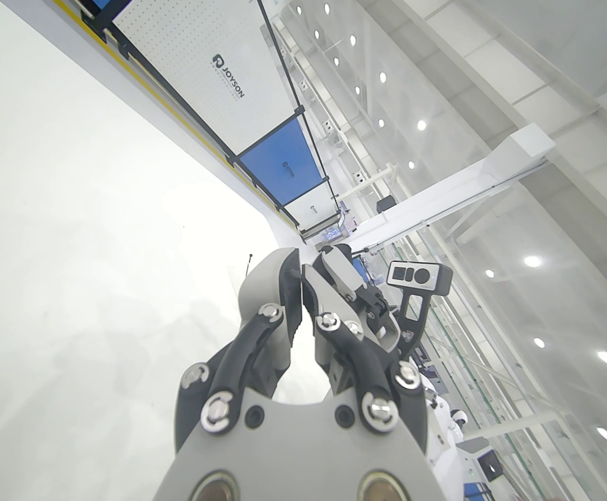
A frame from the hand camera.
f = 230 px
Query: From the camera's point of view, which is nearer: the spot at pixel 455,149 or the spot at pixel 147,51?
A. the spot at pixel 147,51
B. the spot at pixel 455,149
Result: A
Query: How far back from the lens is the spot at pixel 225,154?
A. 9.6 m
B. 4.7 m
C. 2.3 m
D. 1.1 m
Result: C
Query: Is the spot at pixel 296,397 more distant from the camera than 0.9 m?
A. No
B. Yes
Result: A
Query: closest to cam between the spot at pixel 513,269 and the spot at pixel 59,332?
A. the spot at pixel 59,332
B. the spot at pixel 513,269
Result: A
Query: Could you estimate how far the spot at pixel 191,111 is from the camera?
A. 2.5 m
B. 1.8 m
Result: B
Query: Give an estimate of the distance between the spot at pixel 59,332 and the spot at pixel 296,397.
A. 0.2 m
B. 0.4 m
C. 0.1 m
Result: B
